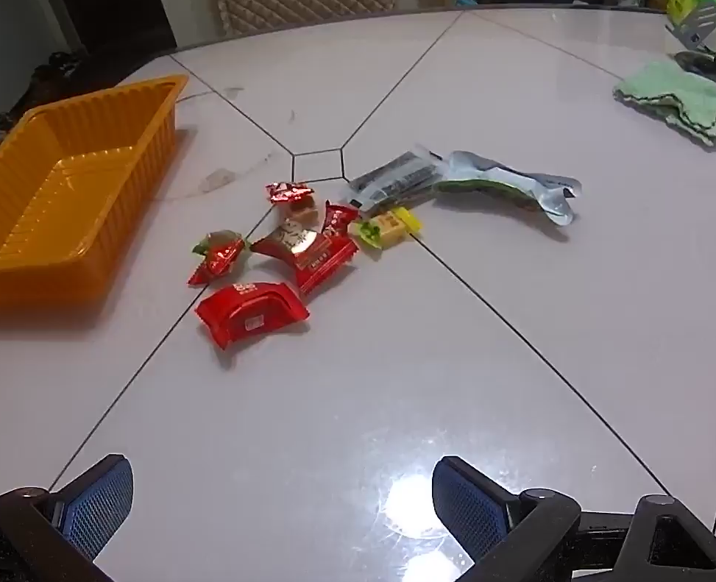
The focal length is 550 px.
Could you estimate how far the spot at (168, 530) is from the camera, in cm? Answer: The spot at (168, 530) sits about 27.9 centimeters away.
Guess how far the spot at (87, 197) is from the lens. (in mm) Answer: 506 millimeters.
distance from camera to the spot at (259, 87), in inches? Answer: The depth is 23.9 inches.
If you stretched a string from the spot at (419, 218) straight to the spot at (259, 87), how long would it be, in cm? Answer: 30.2 centimeters
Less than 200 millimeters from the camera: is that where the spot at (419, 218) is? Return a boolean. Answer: false
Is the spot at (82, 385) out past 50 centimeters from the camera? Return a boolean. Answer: false
